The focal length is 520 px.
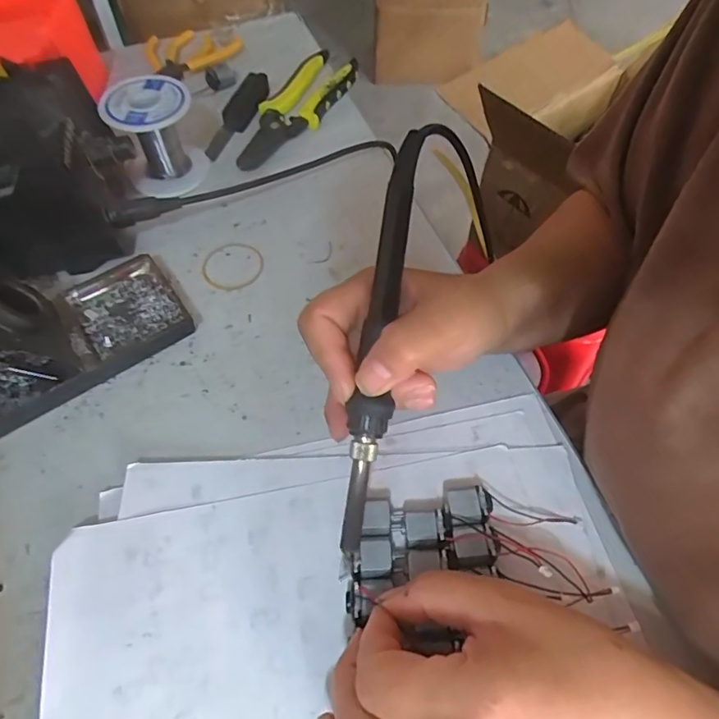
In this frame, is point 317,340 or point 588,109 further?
point 588,109

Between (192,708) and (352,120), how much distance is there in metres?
0.57

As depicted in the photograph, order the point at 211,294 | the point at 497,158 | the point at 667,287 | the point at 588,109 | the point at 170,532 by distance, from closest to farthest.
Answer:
the point at 667,287, the point at 170,532, the point at 211,294, the point at 497,158, the point at 588,109

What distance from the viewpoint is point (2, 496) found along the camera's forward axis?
0.957ft

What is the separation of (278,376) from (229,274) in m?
0.10

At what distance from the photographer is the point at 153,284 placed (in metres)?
0.36

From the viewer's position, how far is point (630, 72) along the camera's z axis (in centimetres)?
72.0

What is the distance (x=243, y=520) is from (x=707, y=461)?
0.21 metres

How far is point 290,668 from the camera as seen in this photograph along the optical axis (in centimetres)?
24.4

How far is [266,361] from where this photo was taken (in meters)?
0.34

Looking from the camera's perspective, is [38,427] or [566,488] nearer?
[566,488]

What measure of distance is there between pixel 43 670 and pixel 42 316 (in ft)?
0.59

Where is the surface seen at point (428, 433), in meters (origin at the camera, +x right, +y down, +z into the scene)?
(0.040, 0.044, 0.305)

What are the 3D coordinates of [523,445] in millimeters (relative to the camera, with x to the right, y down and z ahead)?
(94, 49, 299)

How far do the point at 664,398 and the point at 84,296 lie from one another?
0.35m

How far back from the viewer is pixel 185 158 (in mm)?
427

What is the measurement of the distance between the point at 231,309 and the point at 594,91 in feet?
2.06

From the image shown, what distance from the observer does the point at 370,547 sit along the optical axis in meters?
0.26

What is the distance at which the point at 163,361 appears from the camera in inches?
13.26

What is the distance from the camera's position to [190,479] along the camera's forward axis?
0.29 meters

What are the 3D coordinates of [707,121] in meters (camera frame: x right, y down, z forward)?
(0.151, -0.104, 0.226)

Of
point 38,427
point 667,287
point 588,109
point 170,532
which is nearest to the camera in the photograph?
point 667,287

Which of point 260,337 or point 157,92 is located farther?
point 157,92
